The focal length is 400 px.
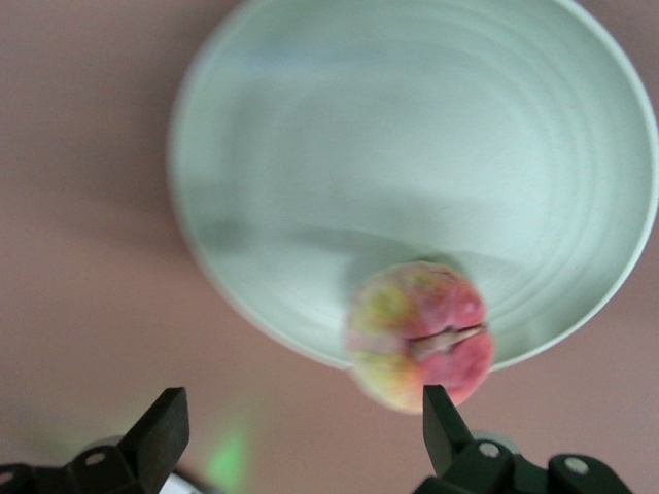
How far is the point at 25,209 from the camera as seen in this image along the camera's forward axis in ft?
0.944

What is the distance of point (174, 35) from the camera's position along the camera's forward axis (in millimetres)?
190

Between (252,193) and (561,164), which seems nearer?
(561,164)

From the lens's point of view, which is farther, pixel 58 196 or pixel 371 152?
pixel 58 196

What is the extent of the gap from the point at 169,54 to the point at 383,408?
0.288 meters

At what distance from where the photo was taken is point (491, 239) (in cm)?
20.9

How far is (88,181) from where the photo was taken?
258mm

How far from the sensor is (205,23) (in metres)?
0.184

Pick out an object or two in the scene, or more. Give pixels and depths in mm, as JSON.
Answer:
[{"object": "fruit", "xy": [419, 333], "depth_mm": 188}, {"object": "plate", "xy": [412, 154], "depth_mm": 194}]

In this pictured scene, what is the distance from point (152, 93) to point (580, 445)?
371 millimetres

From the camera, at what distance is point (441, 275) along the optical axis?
203mm

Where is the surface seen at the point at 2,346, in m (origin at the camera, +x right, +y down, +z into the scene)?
(-0.350, 0.104, 0.420)

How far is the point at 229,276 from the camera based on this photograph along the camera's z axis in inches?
9.86

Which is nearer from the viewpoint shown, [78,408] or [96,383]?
[96,383]

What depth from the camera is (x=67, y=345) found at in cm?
38.7

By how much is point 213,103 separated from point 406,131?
0.093 meters

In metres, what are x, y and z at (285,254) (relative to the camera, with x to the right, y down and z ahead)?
(-0.028, 0.004, 0.247)
